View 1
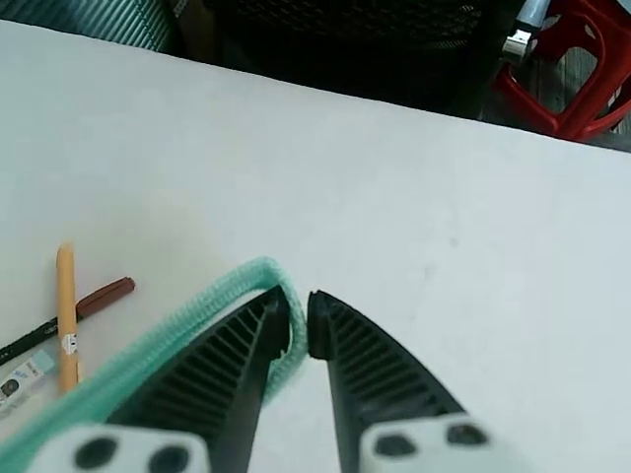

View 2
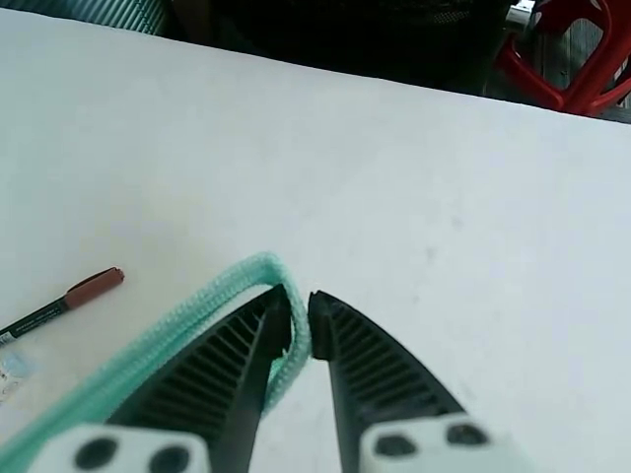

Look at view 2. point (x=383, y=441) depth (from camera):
80 millimeters.
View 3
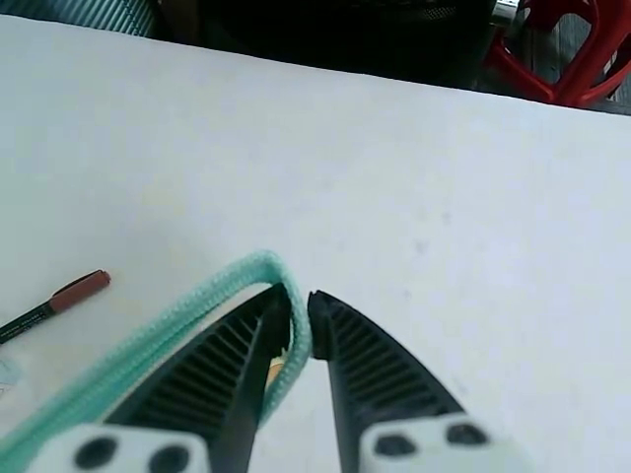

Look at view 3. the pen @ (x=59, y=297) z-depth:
301 millimeters.
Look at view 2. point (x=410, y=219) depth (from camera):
339 millimeters.
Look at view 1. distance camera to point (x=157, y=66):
417 millimeters.
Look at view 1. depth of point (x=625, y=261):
343 millimeters.
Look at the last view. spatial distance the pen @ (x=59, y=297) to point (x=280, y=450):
177 millimeters.
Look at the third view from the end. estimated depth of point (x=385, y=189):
369 millimeters.
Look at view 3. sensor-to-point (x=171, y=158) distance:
331 millimeters.
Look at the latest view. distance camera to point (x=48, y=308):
304 millimeters.
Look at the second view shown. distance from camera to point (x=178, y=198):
348 millimeters.
